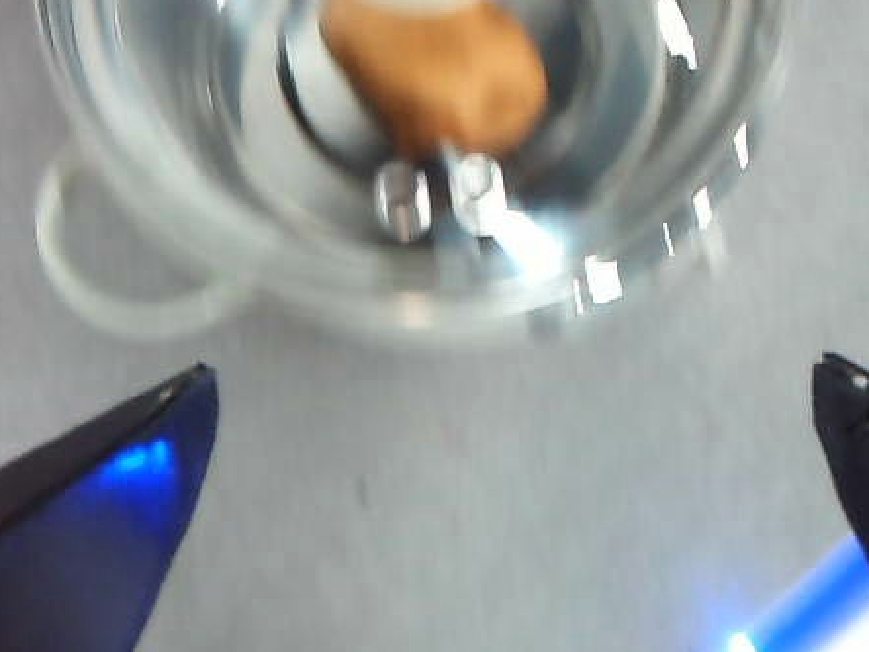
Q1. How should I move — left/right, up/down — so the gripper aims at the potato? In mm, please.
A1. left: 30 millimeters; up: 7 millimeters

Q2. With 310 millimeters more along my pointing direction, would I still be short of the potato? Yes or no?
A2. no

